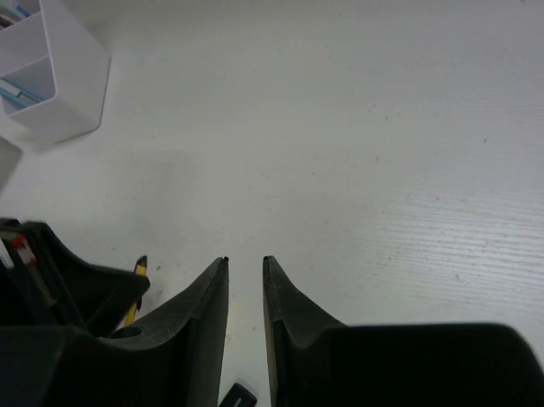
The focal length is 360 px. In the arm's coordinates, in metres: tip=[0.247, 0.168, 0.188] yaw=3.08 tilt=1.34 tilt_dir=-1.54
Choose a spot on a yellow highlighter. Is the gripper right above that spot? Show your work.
Yellow highlighter: at (141, 264)
Going straight down, the gripper lands at: (328, 324)
Error right in the image ≈ -0.187 m
Error up in the image ≈ 0.072 m
Image right, in the arm's axes = (cos(yaw), sin(yaw)) = (cos(3.08), sin(3.08)) = (-0.998, 0.062)
Image up, in the arm's axes = (-sin(yaw), cos(yaw)) = (-0.062, -0.998)
Move = error right × image right + error up × image up = -0.187 × (-0.998, 0.062) + 0.072 × (-0.062, -0.998) = (0.182, -0.083) m
Goal = tip + move = (0.247, 0.168) + (0.182, -0.083) = (0.429, 0.085) m
Distance to move = √(0.182² + (-0.083)²) = 0.200 m
Lined up (within 0.02 m)? 0.200 ≥ 0.02, so no
